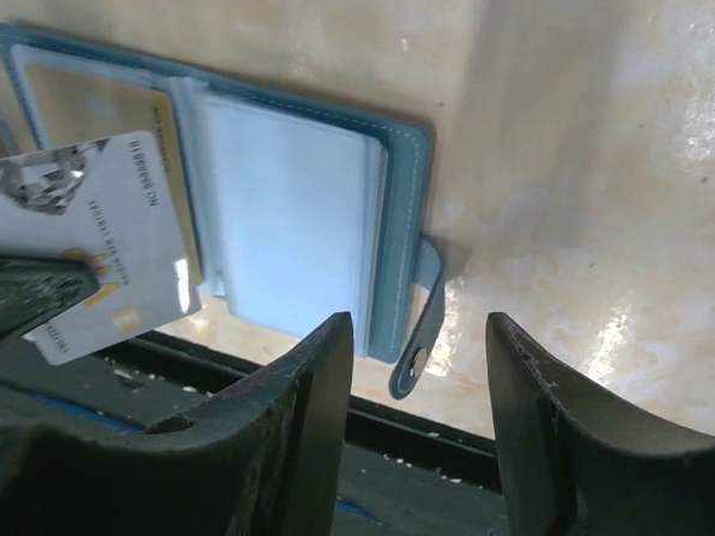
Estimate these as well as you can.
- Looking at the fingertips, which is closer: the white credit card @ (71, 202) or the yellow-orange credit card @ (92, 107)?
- The white credit card.
